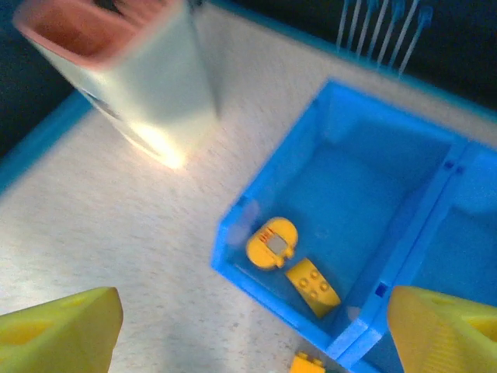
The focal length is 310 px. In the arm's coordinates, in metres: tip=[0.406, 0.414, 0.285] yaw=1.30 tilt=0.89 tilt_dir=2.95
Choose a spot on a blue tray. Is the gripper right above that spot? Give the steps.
Blue tray: pixel (358, 175)
Going straight down, the gripper lands at: (277, 322)
Offset right in the image ≈ 0.114 m
Offset up in the image ≈ 0.177 m
Image right, in the arm's axes = (cos(yaw), sin(yaw)) = (cos(1.30), sin(1.30)) = (0.267, 0.964)
Image up, in the arm's axes = (-sin(yaw), cos(yaw)) = (-0.964, 0.267)
Move = offset right × image right + offset up × image up = 0.114 × (0.267, 0.964) + 0.177 × (-0.964, 0.267) = (-0.140, 0.157) m
Target = tip + move = (0.406, 0.414) + (-0.140, 0.157) = (0.266, 0.571) m
Length of the move = √((-0.140)² + 0.157²) = 0.210 m
Lined up (within 0.02 m)? 0.210 ≥ 0.02, so no
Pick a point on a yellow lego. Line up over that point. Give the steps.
Yellow lego: pixel (309, 283)
Going straight down, the gripper lands at: (277, 322)
Offset right in the image ≈ 0.039 m
Offset up in the image ≈ 0.040 m
Image right, in the arm's axes = (cos(yaw), sin(yaw)) = (cos(1.30), sin(1.30)) = (0.267, 0.964)
Image up, in the arm's axes = (-sin(yaw), cos(yaw)) = (-0.964, 0.267)
Move = offset right × image right + offset up × image up = 0.039 × (0.267, 0.964) + 0.040 × (-0.964, 0.267) = (-0.028, 0.048) m
Target = tip + move = (0.406, 0.414) + (-0.028, 0.048) = (0.378, 0.462) m
Length of the move = √((-0.028)² + 0.048²) = 0.056 m
Lined up before the move (within 0.02 m)? 0.056 ≥ 0.02, so no
